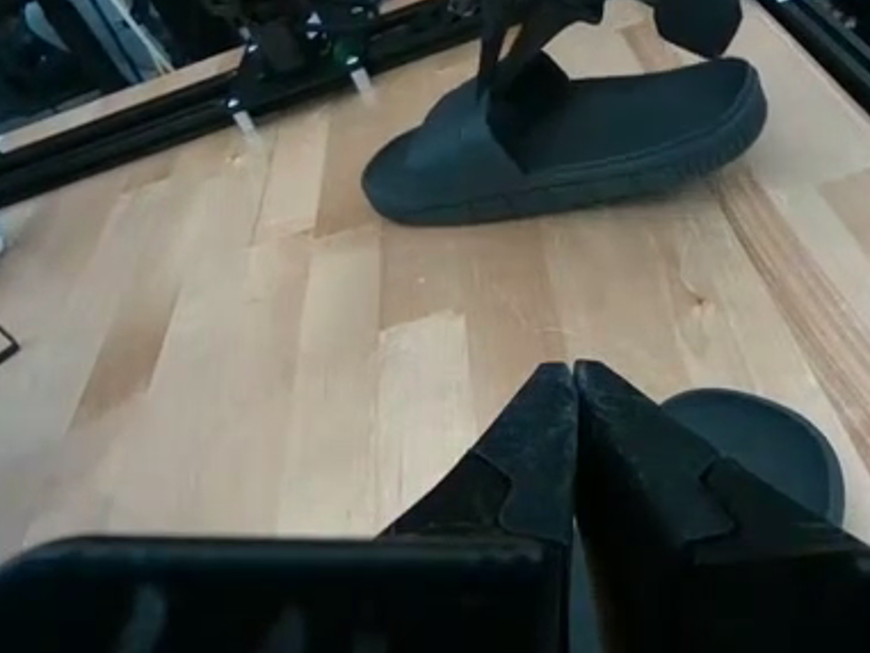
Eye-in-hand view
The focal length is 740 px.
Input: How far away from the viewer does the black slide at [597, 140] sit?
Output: approx. 39.8cm
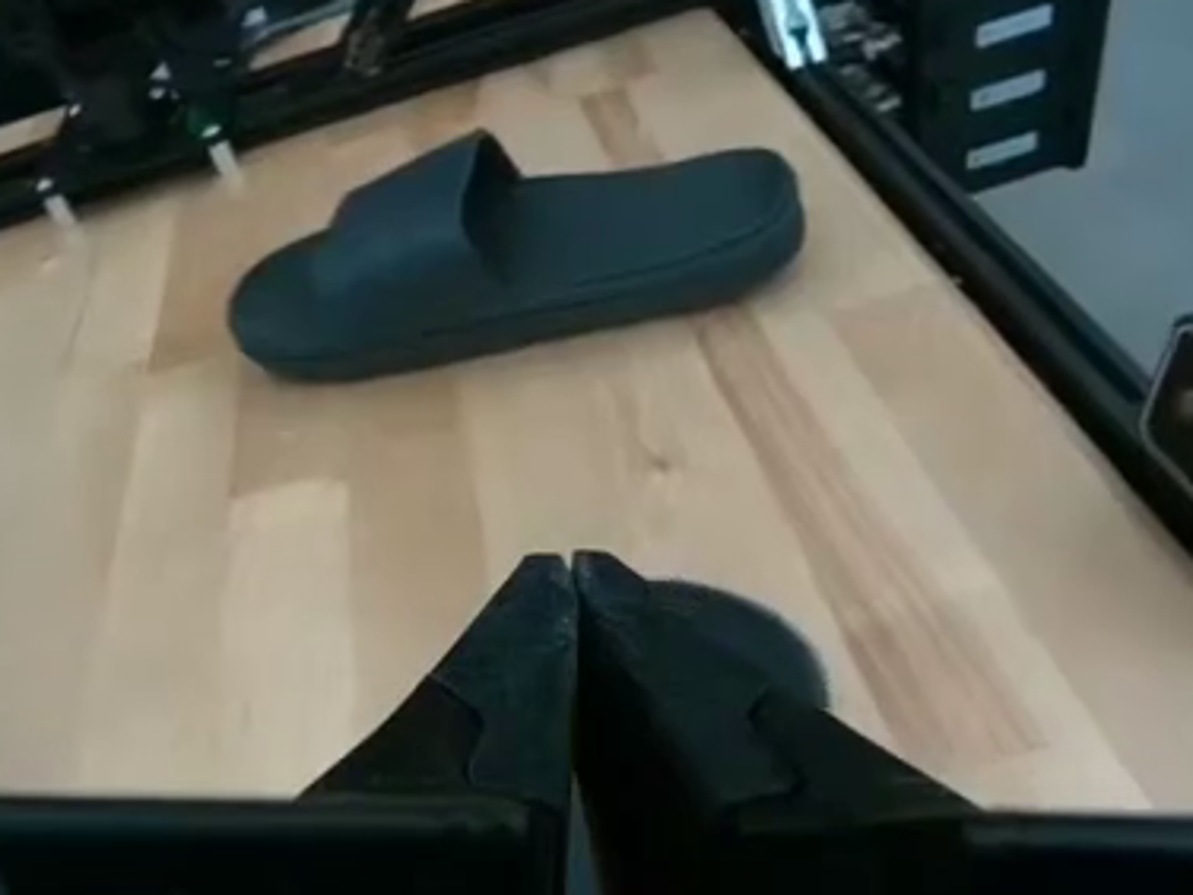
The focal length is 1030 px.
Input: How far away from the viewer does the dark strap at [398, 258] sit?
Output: approx. 39.4cm
